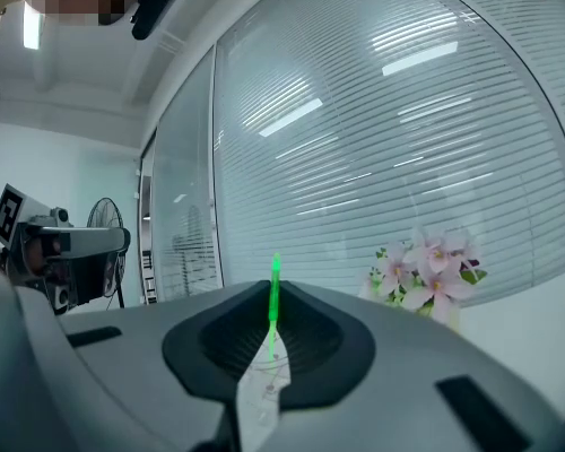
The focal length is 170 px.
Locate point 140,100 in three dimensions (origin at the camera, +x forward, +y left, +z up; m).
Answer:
(1.655, 2.148, 1.835)

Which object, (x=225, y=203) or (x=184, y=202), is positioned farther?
(x=184, y=202)

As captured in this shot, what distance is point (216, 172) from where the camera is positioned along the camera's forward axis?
26.30 inches

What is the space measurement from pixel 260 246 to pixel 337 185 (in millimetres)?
306

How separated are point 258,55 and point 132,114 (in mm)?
2542

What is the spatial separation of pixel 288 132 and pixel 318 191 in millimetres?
208

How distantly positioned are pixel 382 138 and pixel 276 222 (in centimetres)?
36.1

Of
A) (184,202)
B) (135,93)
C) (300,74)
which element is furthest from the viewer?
(135,93)

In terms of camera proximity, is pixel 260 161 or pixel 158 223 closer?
pixel 260 161

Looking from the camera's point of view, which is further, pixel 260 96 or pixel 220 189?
pixel 220 189

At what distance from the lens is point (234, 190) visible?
61.6 centimetres

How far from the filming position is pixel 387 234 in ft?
1.15

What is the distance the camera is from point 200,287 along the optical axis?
30.05 inches

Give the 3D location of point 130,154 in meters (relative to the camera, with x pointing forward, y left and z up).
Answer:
(1.624, 1.989, 0.876)

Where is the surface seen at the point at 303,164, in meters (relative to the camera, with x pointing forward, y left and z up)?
(0.451, -0.060, 0.169)

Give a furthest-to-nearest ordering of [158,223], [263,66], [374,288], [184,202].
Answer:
[158,223] → [184,202] → [263,66] → [374,288]

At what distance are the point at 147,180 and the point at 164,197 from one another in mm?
1251

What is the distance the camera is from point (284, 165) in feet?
1.60

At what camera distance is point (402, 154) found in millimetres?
312

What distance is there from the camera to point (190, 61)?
86.5 centimetres

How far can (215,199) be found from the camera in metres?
0.67

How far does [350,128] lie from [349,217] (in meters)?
0.22

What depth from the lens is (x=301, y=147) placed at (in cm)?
45.1
